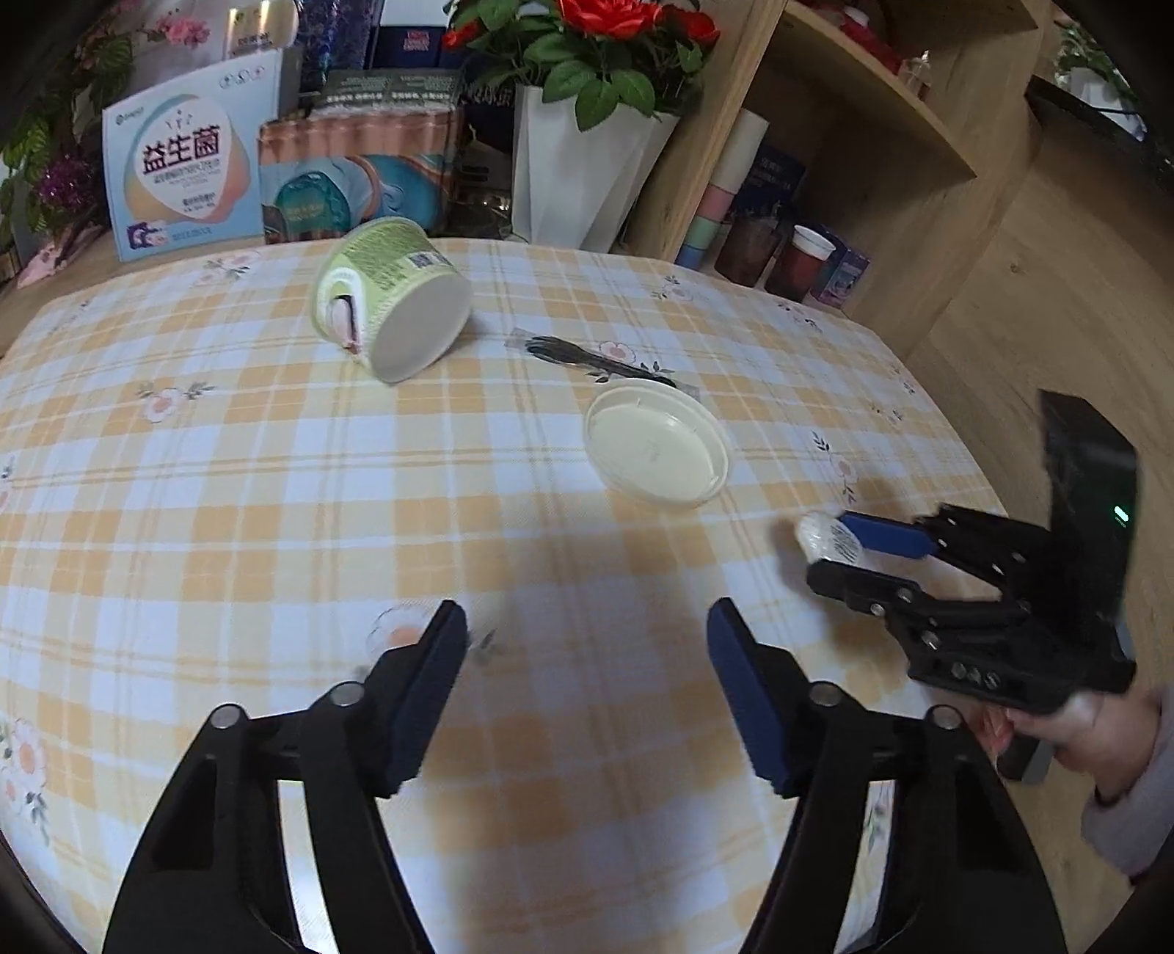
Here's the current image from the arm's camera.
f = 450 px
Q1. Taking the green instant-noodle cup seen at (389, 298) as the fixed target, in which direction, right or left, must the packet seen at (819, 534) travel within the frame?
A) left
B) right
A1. A) left

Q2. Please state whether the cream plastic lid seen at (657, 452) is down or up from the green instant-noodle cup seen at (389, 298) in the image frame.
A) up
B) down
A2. B) down

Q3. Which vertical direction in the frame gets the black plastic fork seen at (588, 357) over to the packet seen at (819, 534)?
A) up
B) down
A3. B) down

